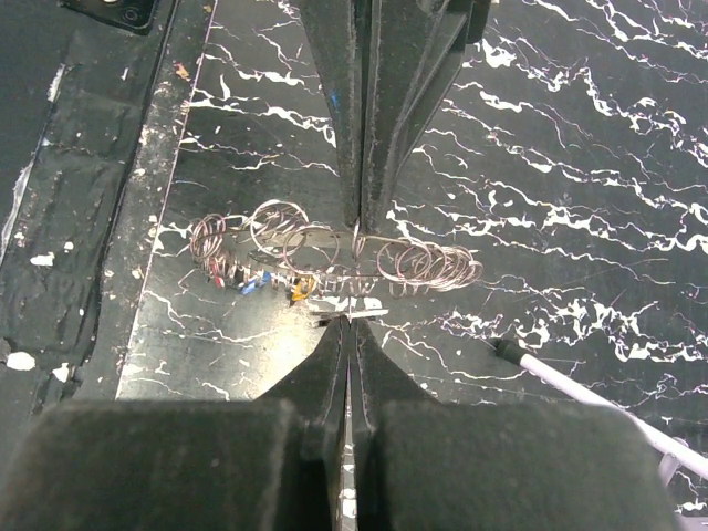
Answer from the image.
### I'd like the distance from the camera to the spot at pixel x=349, y=181. [centimeters] Format: JSON
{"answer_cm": 14.6}

### How far does the camera sit from the spot at pixel x=457, y=238 in centimeters? Format: JSON
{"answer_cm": 43.5}

### What's the camera's distance to the spot at pixel x=576, y=100 in centimeters? Format: JSON
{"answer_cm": 50.3}

### Estimate how far from the lens the spot at pixel x=29, y=157 is. [centimeters] Format: JSON
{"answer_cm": 33.0}

### Farther one, the spot at pixel x=383, y=170 or the spot at pixel x=104, y=264? Format: JSON
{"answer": "spot at pixel x=104, y=264"}

### please estimate depth for the spot at pixel x=456, y=18
[centimeters] Format: JSON
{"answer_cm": 13.5}

### What is the distance between the spot at pixel x=104, y=264 and the spot at pixel x=349, y=181, measured point to point in centimeters? Format: JSON
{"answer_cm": 28.2}

